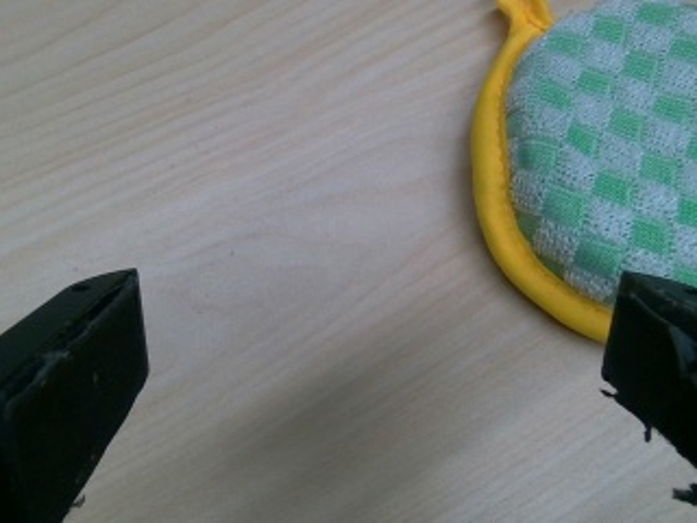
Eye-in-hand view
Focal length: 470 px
For this image, determine the depth of pixel <212, 290>. Give it in cm. Answer in JSON.
Answer:
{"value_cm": 15.0}
Measure the straight-line distance from pixel <44, 190> to pixel <255, 473>. Give it in cm. Answer in JSON.
Answer:
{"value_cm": 11.8}
How much larger is the depth of pixel <467, 201> than that of pixel <173, 384>? Give it in cm. Answer in JSON.
Answer:
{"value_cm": 2.2}
Let me know the depth of pixel <255, 473>. Give it in cm. Answer in JSON.
Answer:
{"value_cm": 13.5}
Give me the depth of pixel <253, 22>. Give it in cm. Answer in JSON.
Answer:
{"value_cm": 18.3}
Estimate how far from the lens pixel <44, 190> is. Give it in cm. Answer in JSON.
Answer:
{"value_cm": 15.8}
